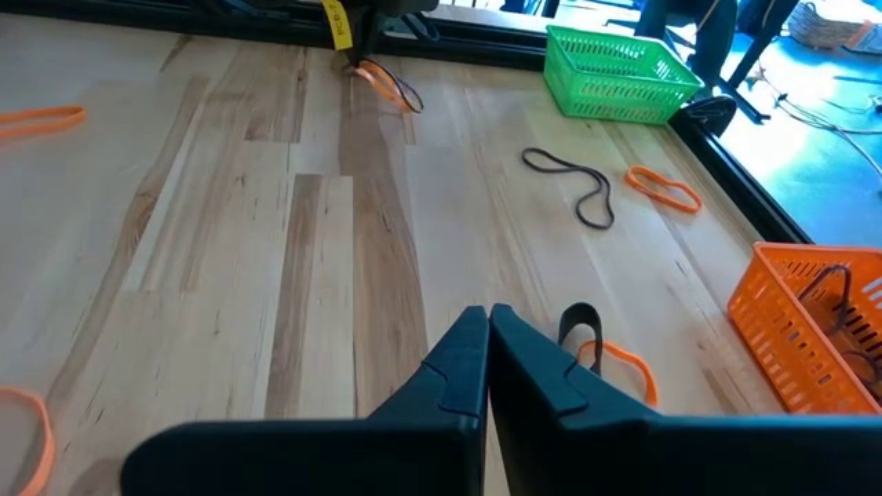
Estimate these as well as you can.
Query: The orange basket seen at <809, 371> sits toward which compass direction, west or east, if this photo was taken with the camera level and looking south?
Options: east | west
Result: west
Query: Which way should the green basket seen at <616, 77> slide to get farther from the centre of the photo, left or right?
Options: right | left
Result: right
